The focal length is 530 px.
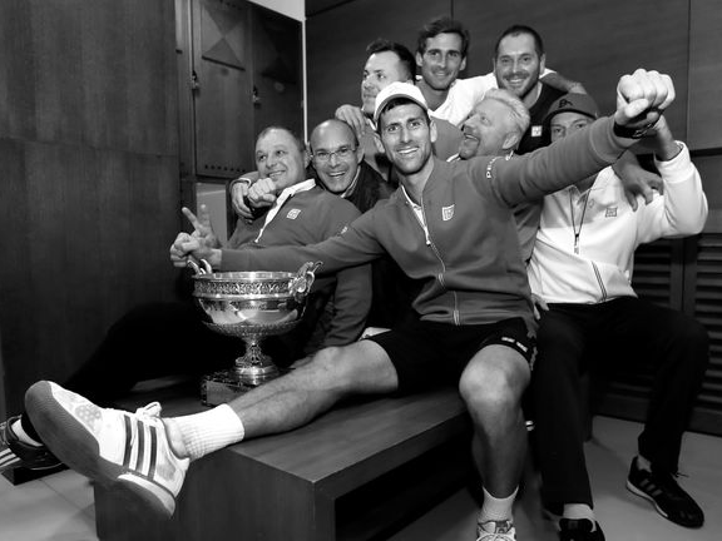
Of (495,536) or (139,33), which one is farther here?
(139,33)

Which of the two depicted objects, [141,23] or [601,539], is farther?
[141,23]

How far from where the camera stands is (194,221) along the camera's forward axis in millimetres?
1802

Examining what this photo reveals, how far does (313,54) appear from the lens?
378 cm

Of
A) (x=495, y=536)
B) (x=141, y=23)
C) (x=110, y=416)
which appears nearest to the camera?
(x=110, y=416)

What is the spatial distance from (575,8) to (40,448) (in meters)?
2.76

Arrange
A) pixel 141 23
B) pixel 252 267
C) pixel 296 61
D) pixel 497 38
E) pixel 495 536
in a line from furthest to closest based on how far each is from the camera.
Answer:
pixel 296 61, pixel 497 38, pixel 141 23, pixel 252 267, pixel 495 536

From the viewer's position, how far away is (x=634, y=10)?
228 centimetres

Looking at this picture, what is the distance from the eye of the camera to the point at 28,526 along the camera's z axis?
1.64 m

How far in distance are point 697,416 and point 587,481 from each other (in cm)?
126

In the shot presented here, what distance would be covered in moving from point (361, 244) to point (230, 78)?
252cm

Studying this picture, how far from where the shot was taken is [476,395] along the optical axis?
131 centimetres

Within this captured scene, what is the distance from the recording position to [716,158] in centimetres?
218

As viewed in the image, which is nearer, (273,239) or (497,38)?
(273,239)

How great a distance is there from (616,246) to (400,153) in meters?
0.87

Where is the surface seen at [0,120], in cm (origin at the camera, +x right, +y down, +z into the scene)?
(-124, -52, 191)

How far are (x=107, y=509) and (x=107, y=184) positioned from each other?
1236 mm

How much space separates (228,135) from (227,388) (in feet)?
8.82

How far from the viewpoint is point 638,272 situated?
7.95ft

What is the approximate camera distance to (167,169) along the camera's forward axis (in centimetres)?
236

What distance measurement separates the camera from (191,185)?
11.8 feet

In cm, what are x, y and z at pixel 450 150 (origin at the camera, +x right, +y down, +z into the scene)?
(36, -48, 209)

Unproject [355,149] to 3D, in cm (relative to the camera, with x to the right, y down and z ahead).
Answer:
(-2, -48, 210)
